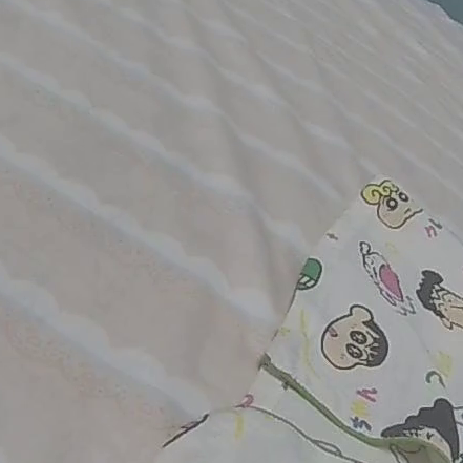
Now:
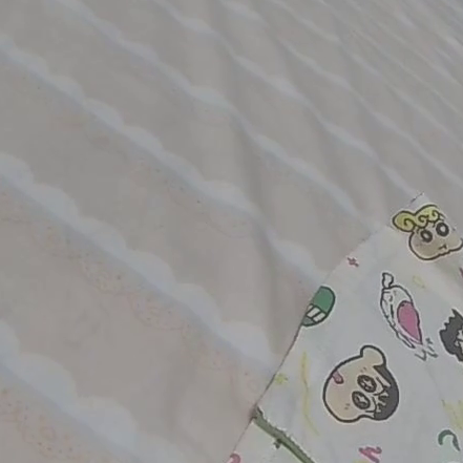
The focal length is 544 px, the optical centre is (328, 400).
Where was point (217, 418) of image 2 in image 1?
[231, 365]
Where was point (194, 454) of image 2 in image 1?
[214, 394]
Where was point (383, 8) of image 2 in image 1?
[348, 19]
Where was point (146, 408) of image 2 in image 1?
[170, 356]
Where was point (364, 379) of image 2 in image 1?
[356, 333]
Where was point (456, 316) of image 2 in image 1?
[429, 275]
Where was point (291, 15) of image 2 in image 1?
[264, 29]
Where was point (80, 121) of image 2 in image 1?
[90, 126]
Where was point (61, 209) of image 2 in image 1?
[83, 198]
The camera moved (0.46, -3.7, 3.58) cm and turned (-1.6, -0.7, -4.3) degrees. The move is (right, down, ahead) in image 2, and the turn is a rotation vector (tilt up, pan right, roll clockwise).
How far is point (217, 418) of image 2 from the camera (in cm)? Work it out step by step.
Match in image 1: (231, 365)
Lens distortion: small
Corrected for the turn = (231, 365) rotated by (1.6, 0.7, 4.3) degrees = (241, 343)
Shift in y = 343 - 418 = -75 px
Pixels from centre = 343 - 400 = -57 px
Depth = (focal length × move down - pixels from centre × move ahead) / shift = (544 × (-3.7) - (-57) × 3.58) / (-75) = (-2012.8 - (-204.06)) / (-75) = -1808.74 / (-75) = 24.1 cm
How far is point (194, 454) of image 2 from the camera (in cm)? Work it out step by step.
Match in image 1: (214, 394)
Lens distortion: small
Corrected for the turn = (214, 394) rotated by (1.6, 0.7, 4.3) degrees = (222, 371)
Shift in y = 371 - 454 = -83 px
Pixels from centre = 371 - 400 = -29 px
Depth = (focal length × move down - pixels from centre × move ahead) / shift = (544 × (-3.7) - (-29) × 3.58) / (-83) = (-2012.8 - (-103.82)) / (-83) = -1908.98 / (-83) = 23.0 cm
